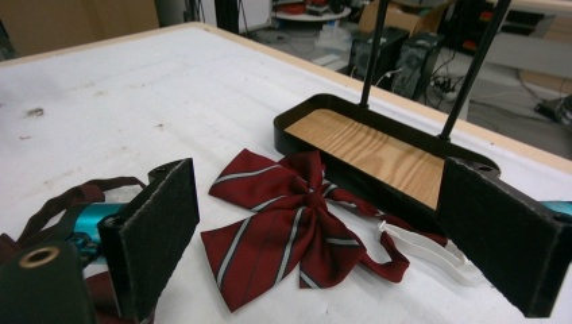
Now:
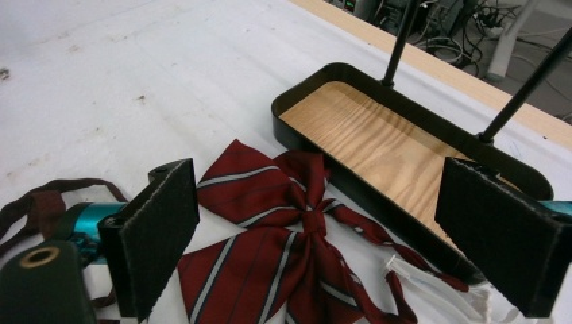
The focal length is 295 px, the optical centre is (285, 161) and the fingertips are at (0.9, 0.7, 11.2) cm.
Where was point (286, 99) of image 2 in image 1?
[284, 119]
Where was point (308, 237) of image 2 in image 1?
[313, 211]
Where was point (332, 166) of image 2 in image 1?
[327, 162]
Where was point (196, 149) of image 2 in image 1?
[210, 159]
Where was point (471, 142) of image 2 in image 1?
[435, 143]
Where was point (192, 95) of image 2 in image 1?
[203, 122]
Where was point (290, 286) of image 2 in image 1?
[301, 251]
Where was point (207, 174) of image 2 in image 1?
[222, 173]
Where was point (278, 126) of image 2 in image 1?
[280, 138]
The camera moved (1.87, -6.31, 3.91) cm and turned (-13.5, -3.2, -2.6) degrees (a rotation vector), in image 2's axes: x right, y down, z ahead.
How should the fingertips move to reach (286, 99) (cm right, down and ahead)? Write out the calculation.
In image 1: (284, 119)
Lens distortion: small
Corrected for the turn = (284, 119) rotated by (13.5, 3.2, 2.6) degrees = (305, 44)
Shift in y = 44 - 99 = -55 px
Pixels from centre = 44 - 161 = -117 px
Depth = (focal length * move down - pixels from centre * move ahead) / shift = (295 * (-6.31) - (-117) * 3.91) / (-55) = (-1861.45 - (-457.47)) / (-55) = -1403.98 / (-55) = 25.5 cm
Right of the camera = (x - centre x) * depth / focal length = (286 - 285) * 25.5 / 295 = 0.1 cm
Down from the camera = (y - centre y) * depth / focal length = (99 - 161) * 25.5 / 295 = -5.4 cm
Offset = (right, down, depth) - fingertips = (0.1, -5.4, 25.5) - (0.9, 0.7, 11.2) = (-0.8, -6.1, 14.3) cm
Between the fingers? no
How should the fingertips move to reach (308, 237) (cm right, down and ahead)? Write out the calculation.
In image 1: (313, 211)
Lens distortion: small
Corrected for the turn = (313, 211) rotated by (13.5, 3.2, 2.6) degrees = (329, 143)
Shift in y = 143 - 237 = -94 px
Pixels from centre = 143 - 161 = -18 px
Depth = (focal length * move down - pixels from centre * move ahead) / shift = (295 * (-6.31) - (-18) * 3.91) / (-94) = (-1861.45 - (-70.38)) / (-94) = -1791.07 / (-94) = 19.1 cm
Right of the camera = (x - centre x) * depth / focal length = (308 - 285) * 19.1 / 295 = 1.5 cm
Down from the camera = (y - centre y) * depth / focal length = (237 - 161) * 19.1 / 295 = 4.9 cm
Offset = (right, down, depth) - fingertips = (1.5, 4.9, 19.1) - (0.9, 0.7, 11.2) = (0.6, 4.2, 7.9) cm
Between the fingers? no
